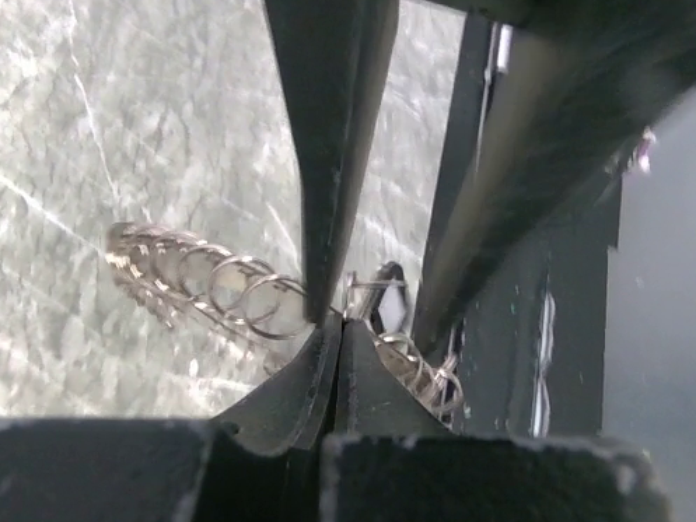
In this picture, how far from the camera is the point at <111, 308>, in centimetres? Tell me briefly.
Seen from the camera, the point at <111, 308> lies at a depth of 34.1 centimetres.
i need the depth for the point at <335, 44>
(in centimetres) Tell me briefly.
The point at <335, 44> is at a depth of 7.6 centimetres.
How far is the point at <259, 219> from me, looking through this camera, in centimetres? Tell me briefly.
From where the picture was taken, the point at <259, 219> is about 37.8 centimetres away.
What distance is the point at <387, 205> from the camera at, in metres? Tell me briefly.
The range from the camera to the point at <387, 205> is 0.402 metres.
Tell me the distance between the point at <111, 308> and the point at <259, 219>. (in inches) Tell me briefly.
The point at <111, 308> and the point at <259, 219> sit about 4.3 inches from each other.
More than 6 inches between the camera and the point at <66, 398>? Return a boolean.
True
